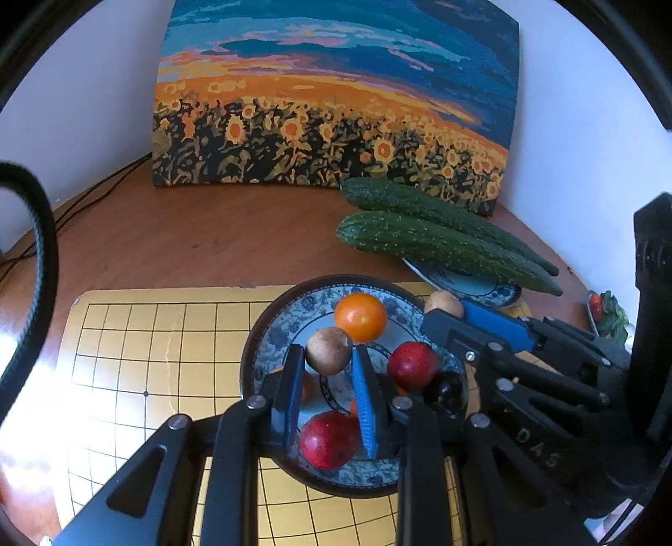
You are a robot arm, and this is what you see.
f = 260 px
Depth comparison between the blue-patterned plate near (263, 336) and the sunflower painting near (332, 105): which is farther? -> It would be the sunflower painting.
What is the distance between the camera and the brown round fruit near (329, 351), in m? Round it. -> It's 0.11 m away.
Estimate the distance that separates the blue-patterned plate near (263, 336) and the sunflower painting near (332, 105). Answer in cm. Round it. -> It comes to 25 cm.
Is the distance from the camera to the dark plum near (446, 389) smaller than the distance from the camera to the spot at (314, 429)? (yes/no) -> No
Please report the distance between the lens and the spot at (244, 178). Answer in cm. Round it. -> The camera is 26 cm from the spot at (244, 178).
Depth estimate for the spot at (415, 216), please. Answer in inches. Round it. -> Depth: 8 in.
